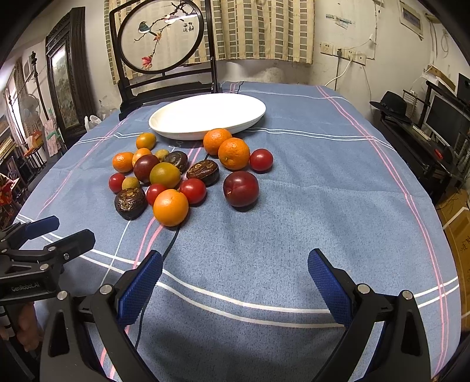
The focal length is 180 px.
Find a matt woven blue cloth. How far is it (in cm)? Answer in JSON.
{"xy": [294, 206], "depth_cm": 19.7}
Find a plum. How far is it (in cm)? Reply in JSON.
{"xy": [241, 188], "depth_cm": 18.2}
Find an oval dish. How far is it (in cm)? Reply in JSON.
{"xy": [206, 115], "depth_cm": 39.3}
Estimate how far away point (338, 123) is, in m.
0.346
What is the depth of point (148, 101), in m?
0.516
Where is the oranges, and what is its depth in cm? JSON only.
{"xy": [234, 154], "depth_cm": 22.5}
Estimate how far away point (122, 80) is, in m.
0.444
